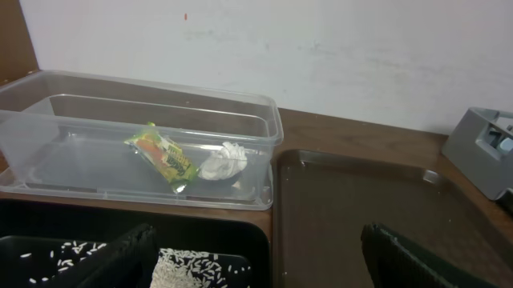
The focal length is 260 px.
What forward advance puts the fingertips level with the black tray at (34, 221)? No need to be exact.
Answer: 12cm.
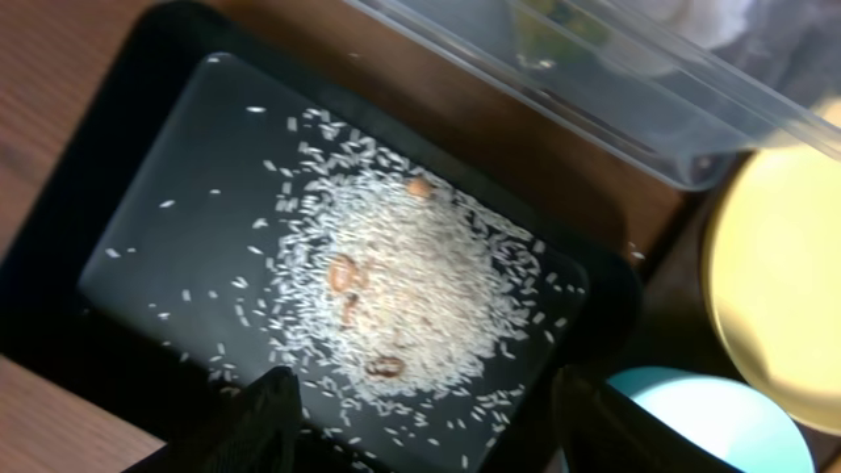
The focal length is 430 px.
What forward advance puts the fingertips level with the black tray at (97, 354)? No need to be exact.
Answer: 10cm.
